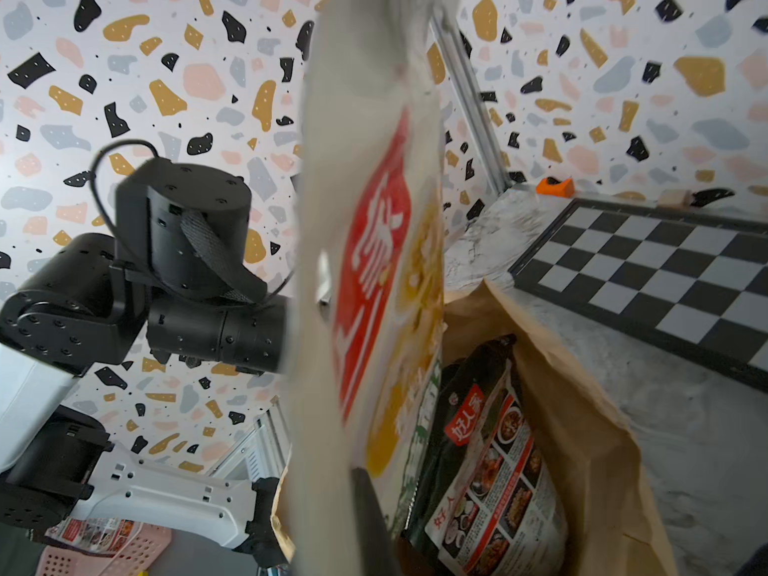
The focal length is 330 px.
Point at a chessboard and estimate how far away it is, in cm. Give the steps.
Pixel: (715, 287)
Endpoints: (666, 350), (722, 217)
Apparent size = sqrt((722 - 666)^2 + (350 - 217)^2) = 144 px
True size: about 18.7 cm
Distance = focal length * true size / apparent size = 330 * 18.7 / 144 = 42.9 cm
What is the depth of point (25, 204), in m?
0.51
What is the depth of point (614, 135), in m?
0.54
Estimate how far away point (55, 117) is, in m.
0.49
